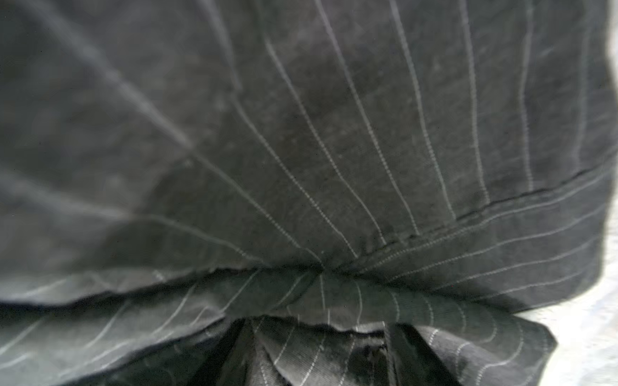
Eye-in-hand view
(1) The spot at pixel [225, 342] — depth? [cm]
Solution: 7.2
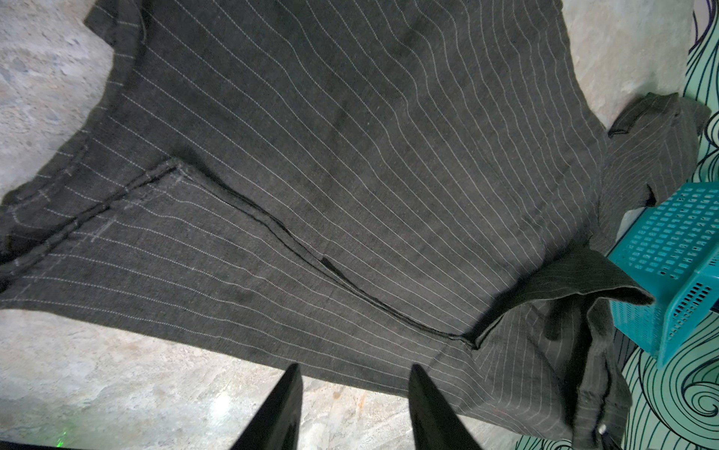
(2) The spot at pixel [159, 249] — depth? [cm]
Solution: 15.0
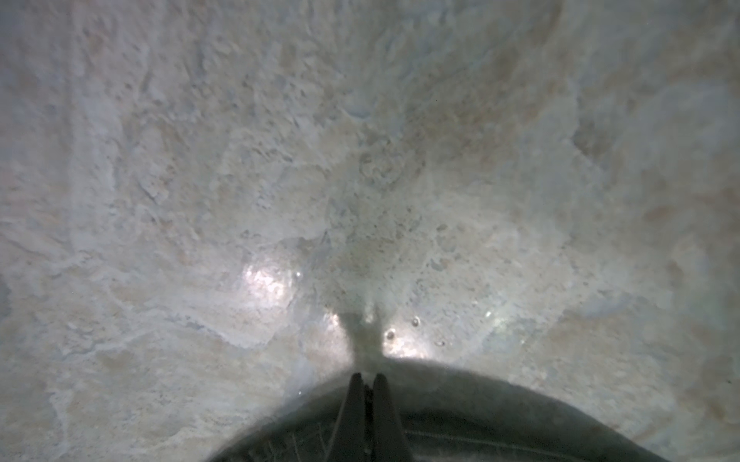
(3) The spot at pixel [563, 395] — depth? [cm]
Solution: 10.6
